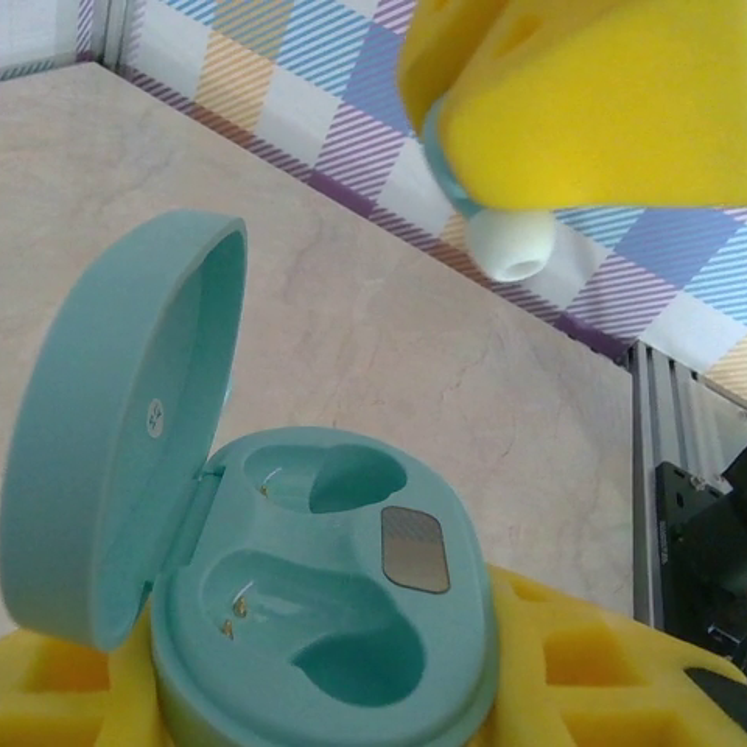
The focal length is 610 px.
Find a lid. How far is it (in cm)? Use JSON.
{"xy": [114, 452], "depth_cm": 4.5}
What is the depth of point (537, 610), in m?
0.072
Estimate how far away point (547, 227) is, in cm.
8.3
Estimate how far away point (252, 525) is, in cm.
7.8
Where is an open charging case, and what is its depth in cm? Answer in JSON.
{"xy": [332, 623], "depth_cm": 7.0}
